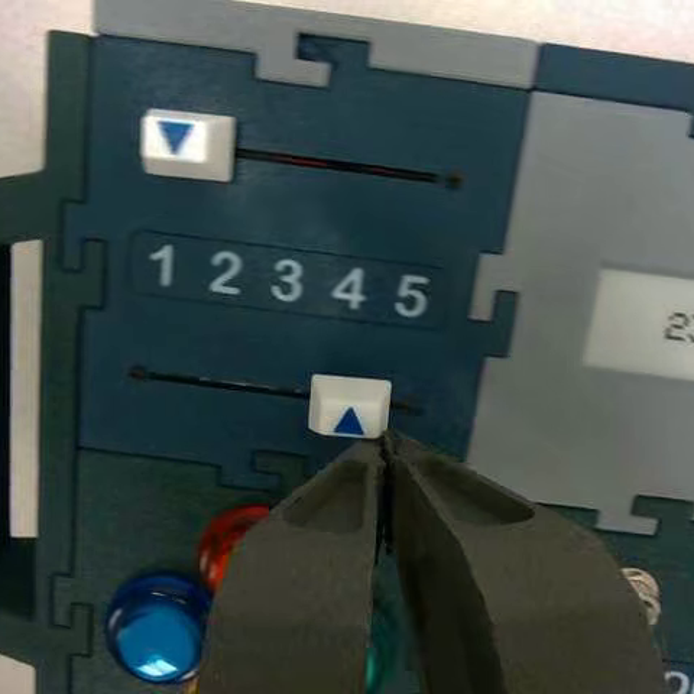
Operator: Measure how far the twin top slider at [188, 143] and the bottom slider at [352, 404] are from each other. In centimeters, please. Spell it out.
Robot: seven centimetres
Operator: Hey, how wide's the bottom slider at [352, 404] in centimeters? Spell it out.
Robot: two centimetres
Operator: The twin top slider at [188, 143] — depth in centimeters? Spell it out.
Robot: thirteen centimetres
